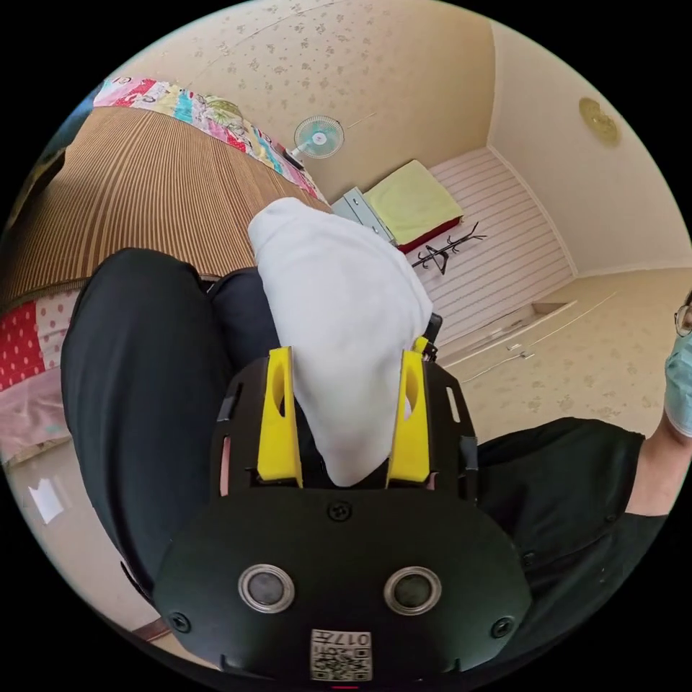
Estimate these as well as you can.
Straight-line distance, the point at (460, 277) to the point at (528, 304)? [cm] 165.8 cm
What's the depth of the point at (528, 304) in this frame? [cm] 327.2 cm
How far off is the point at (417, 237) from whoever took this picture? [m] 3.454 m
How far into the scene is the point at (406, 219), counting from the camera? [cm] 335.4 cm
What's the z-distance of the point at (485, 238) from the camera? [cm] 328.5 cm
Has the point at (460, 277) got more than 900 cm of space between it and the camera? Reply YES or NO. NO
